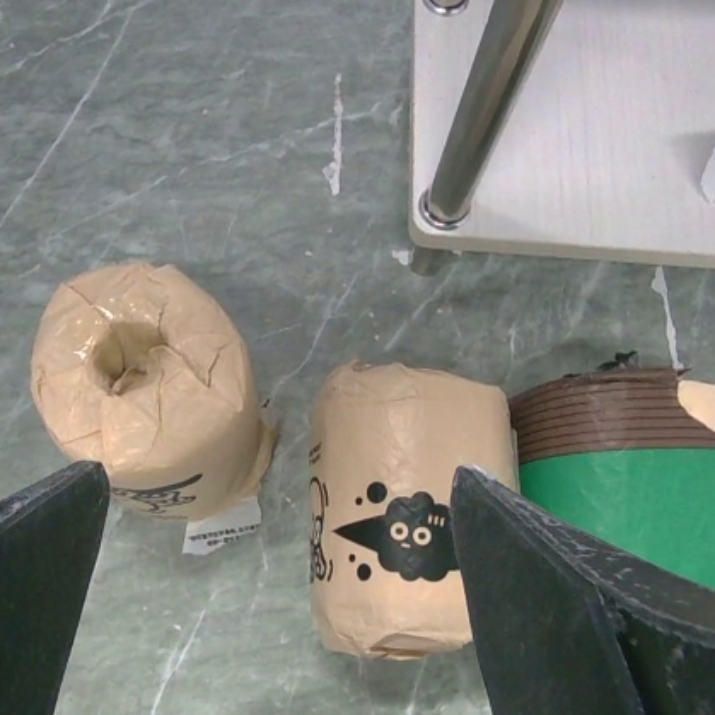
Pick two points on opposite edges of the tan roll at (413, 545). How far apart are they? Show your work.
Actual size ≈ 13.3 cm
Endpoints: (413, 369), (413, 656)
Apparent size = 656 − 369 = 287 px
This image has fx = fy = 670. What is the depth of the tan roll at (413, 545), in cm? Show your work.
Depth = focal length × actual size ÷ apparent size = 670 × 13.3 ÷ 287 = 31.0 cm
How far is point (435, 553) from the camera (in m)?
0.297
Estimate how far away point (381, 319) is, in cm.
44.1
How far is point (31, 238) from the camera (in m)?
0.450
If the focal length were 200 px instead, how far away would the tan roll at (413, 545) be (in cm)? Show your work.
Depth = focal length × actual size ÷ apparent size = 200 × 13.3 ÷ 287 = 9.3 cm
